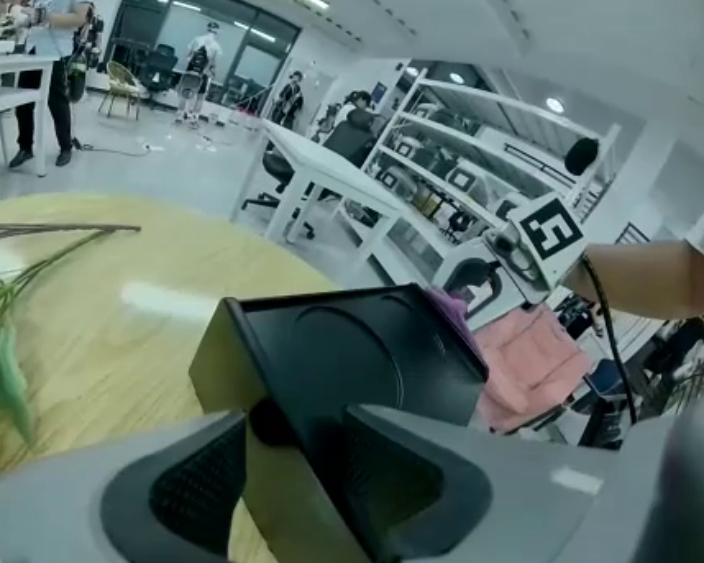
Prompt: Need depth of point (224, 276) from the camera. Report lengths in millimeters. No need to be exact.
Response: 237 mm

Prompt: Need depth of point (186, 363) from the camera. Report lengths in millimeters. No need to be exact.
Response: 150 mm

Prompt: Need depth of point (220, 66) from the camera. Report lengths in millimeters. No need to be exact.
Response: 3522 mm

